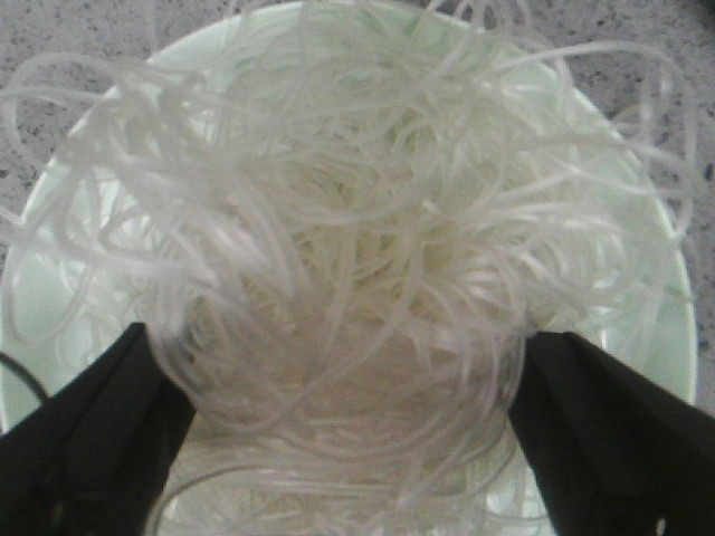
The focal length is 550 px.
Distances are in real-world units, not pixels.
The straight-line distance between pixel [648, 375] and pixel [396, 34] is 11 centimeters.
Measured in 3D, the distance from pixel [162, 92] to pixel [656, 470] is 13 centimeters.
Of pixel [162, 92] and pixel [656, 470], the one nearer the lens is pixel [656, 470].
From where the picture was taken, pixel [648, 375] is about 15 centimeters away.
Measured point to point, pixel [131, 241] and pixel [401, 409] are 7 centimeters apart.
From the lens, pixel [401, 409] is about 10 centimeters away.
